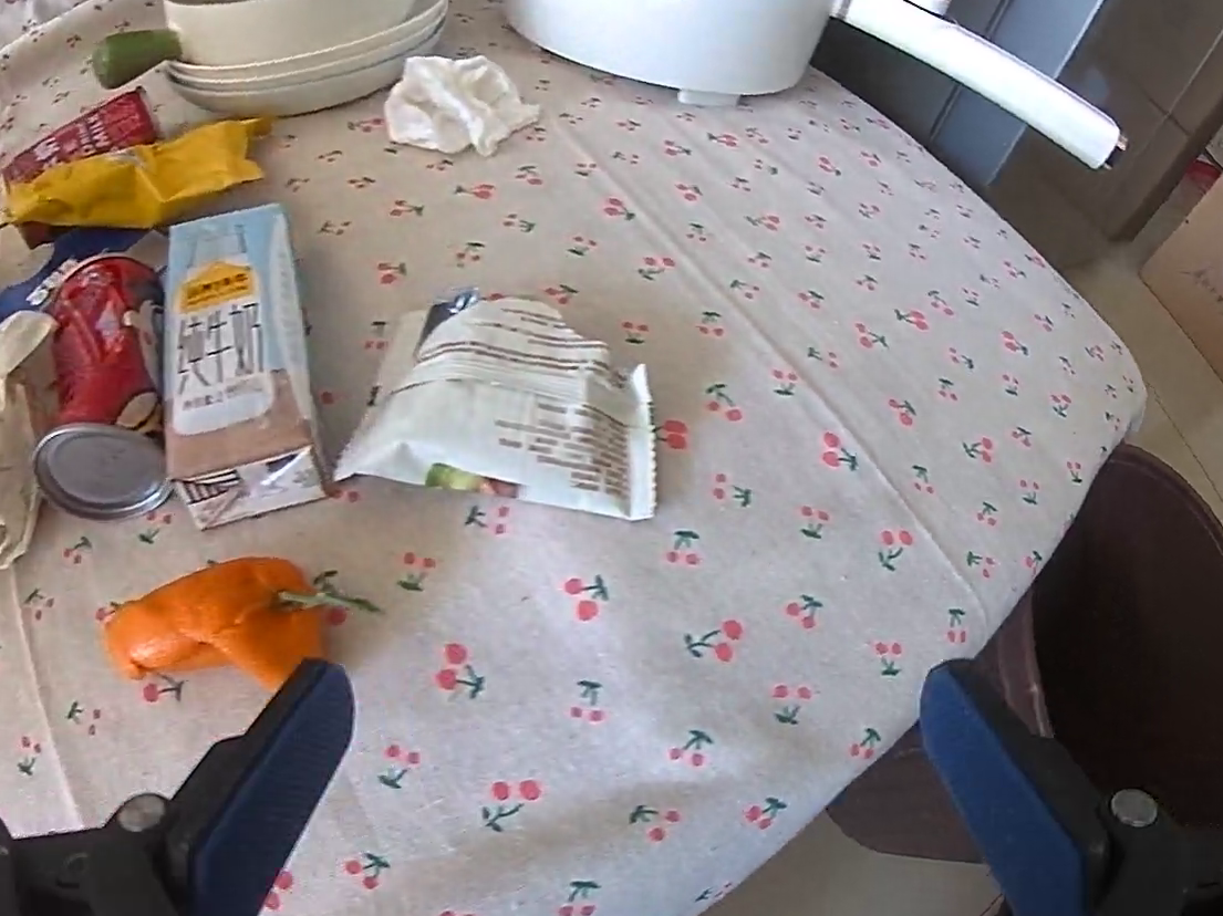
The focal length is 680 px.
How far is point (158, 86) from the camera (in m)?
0.292
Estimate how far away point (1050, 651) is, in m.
0.472
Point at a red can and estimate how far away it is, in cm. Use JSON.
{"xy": [106, 377], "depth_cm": 15.7}
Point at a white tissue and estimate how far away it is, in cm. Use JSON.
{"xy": [455, 101], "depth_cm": 28.2}
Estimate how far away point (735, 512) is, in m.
0.223
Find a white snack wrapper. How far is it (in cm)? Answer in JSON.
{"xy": [510, 410], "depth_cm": 20.2}
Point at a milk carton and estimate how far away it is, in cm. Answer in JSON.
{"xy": [239, 355], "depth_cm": 18.4}
